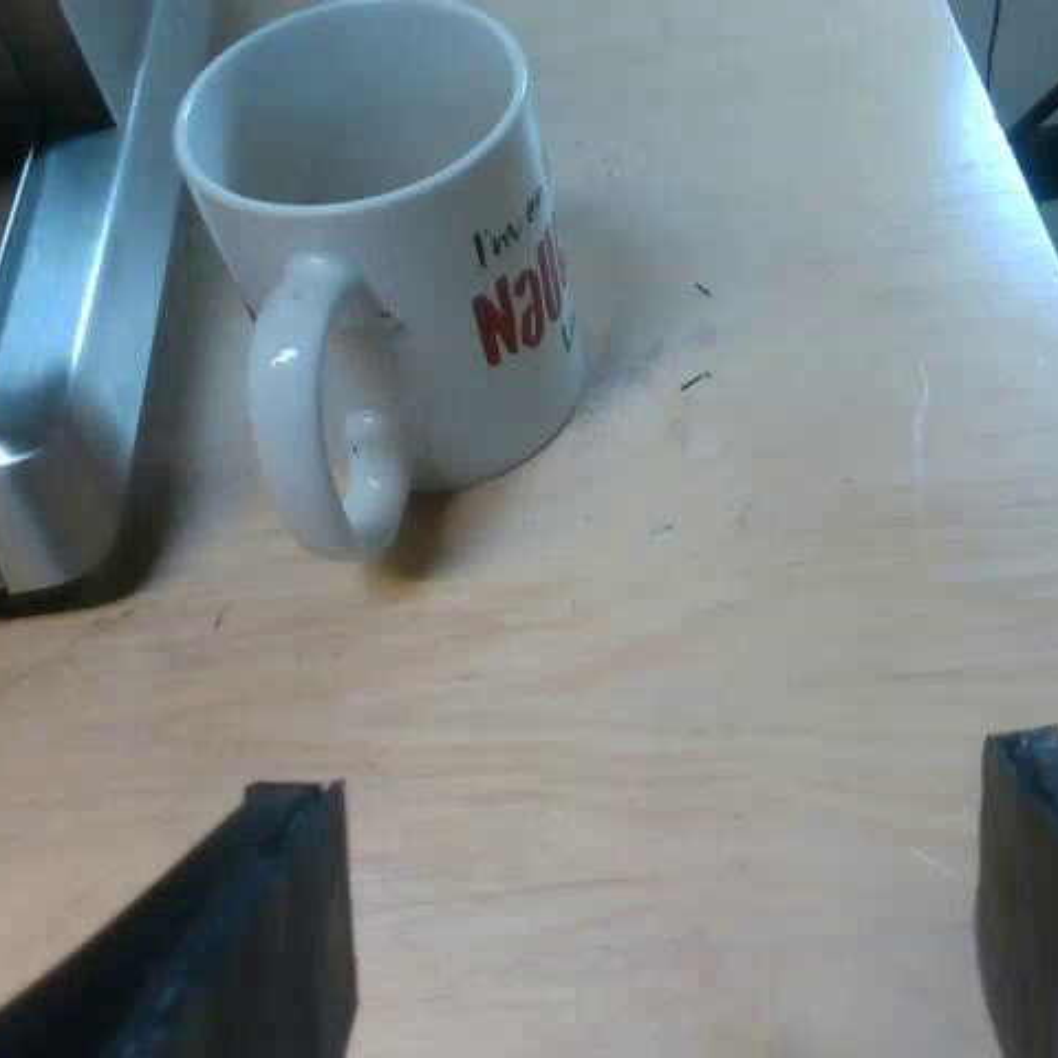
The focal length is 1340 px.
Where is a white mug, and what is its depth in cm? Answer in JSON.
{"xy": [358, 144], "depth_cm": 35.6}
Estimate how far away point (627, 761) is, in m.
0.304
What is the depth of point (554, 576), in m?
0.338
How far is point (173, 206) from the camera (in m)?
0.404
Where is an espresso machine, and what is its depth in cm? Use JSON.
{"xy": [40, 100], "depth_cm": 38.0}
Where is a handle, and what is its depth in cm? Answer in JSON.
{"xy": [353, 527], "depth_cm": 31.8}
